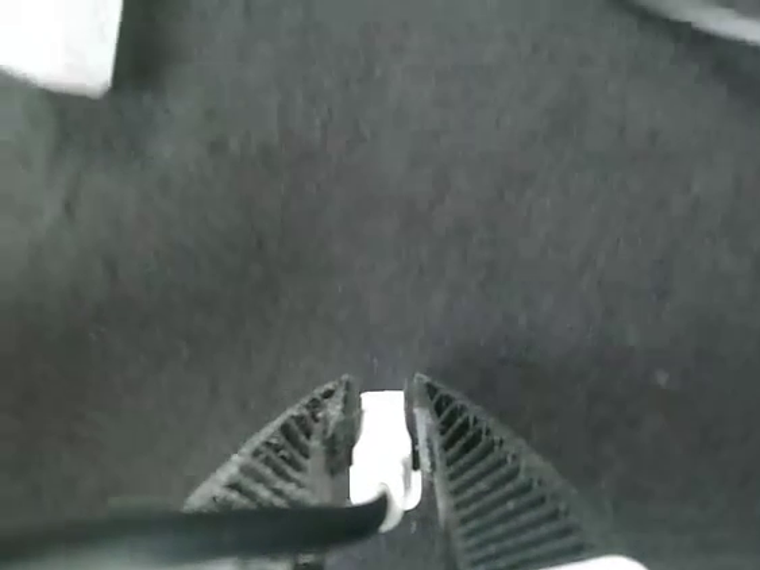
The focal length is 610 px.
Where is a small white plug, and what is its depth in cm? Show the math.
Pixel: (384, 453)
Opposite edges: (351, 461), (412, 461)
Size in the image = 412 - 351 = 61 px
Physical size ≈ 1.2 cm
Distance = focal length · physical size / size in the image = 610 · 1.2 / 61 = 12.0 cm
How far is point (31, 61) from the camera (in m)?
0.134
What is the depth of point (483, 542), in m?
0.087
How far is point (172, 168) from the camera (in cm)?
15.3
